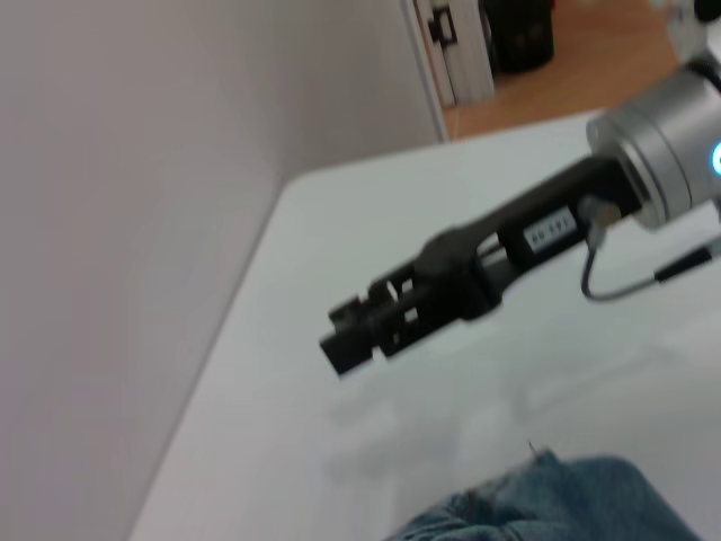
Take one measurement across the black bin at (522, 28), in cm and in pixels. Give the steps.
Physical size: about 20.2 cm
Edges: (492, 37), (553, 33)
Size in pixels = sqrt((553 - 492)^2 + (37 - 33)^2) = 61 px
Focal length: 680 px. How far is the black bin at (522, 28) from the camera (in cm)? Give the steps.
Distance = focal length * physical size / size in pixels = 680 * 20.2 / 61 = 225.2 cm
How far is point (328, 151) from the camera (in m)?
0.823
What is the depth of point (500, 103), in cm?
228.6
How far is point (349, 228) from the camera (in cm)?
59.7
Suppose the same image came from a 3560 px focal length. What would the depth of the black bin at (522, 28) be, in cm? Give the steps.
Distance = focal length * physical size / size in pixels = 3560 * 20.2 / 61 = 1178.9 cm
